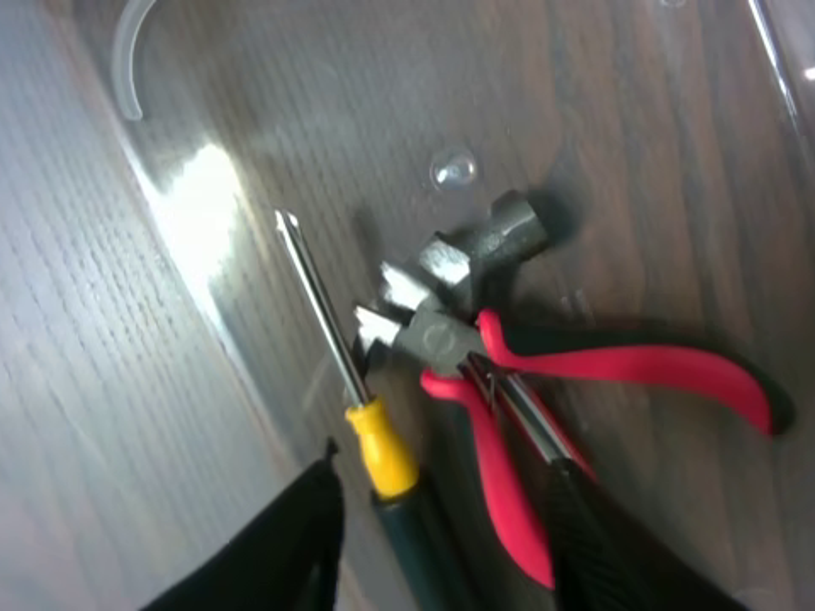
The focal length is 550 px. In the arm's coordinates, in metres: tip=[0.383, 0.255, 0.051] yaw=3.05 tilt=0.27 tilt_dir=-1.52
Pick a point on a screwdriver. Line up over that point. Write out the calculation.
Screwdriver: at (406, 503)
Going straight down, the gripper lands at: (449, 407)
Gap right in the picture ≈ -0.012 m
Gap up in the picture ≈ -0.026 m
Picture right, in the arm's axes = (cos(yaw), sin(yaw)) = (cos(3.05), sin(3.05)) = (-0.996, 0.091)
Picture up, in the arm's axes = (-sin(yaw), cos(yaw)) = (-0.091, -0.996)
Move = gap right · picture right + gap up · picture up = -0.012 · (-0.996, 0.091) + (-0.026) · (-0.091, -0.996) = (0.014, 0.025) m
New position = tip + move = (0.383, 0.255) + (0.014, 0.025) = (0.397, 0.280) m
Distance to move = √(0.014² + 0.025²) = 0.029 m
Lined up to begin with (within 0.02 m)? 0.029 ≥ 0.02, so no
